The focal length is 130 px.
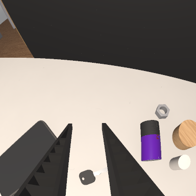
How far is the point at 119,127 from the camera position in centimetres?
18.1

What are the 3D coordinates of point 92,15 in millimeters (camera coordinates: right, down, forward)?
(-20, -369, 501)

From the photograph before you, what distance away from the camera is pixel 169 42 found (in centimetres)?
49.0

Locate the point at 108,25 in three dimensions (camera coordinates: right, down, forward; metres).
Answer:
(0.052, -0.327, 0.528)

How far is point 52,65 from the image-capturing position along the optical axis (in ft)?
0.879

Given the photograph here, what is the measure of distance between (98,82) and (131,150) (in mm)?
125

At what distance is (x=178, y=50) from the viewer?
50.7cm

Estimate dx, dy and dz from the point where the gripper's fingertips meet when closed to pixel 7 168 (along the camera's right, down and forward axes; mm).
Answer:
(-133, 88, 31)

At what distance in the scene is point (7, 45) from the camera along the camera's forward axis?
6.174 ft

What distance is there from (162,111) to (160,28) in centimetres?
44.6

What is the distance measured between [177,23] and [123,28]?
0.239 metres

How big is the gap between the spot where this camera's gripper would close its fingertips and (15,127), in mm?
161

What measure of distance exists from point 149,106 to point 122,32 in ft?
1.535

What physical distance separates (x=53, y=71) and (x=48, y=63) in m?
0.037

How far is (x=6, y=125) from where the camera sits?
0.202 meters

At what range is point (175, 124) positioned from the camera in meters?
0.171

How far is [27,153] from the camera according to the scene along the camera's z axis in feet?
0.538

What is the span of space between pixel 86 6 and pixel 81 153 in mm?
561

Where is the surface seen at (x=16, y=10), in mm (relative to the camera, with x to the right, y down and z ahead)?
(-461, -514, 527)

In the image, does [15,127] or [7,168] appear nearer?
[7,168]

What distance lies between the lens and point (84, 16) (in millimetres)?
514
